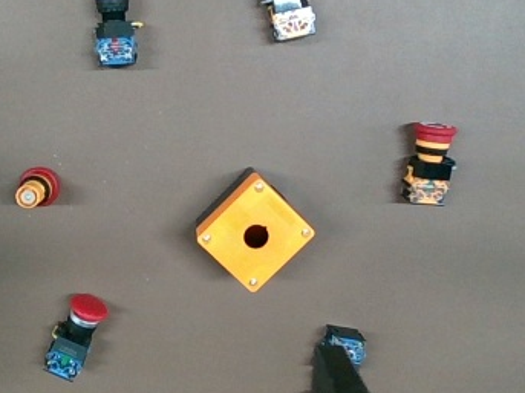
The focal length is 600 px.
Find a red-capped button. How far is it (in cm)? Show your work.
Location: (89, 308)
Opposite edges: (71, 299), (106, 317)
Apparent size = sqrt((106 - 71)^2 + (317 - 299)^2) = 39 px
Physical size: about 3.8 cm
Depth = focal length * physical size / apparent size = 600 * 3.8 / 39 = 58.5 cm
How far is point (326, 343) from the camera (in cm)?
59.0
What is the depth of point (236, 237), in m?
0.51
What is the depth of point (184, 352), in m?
0.60
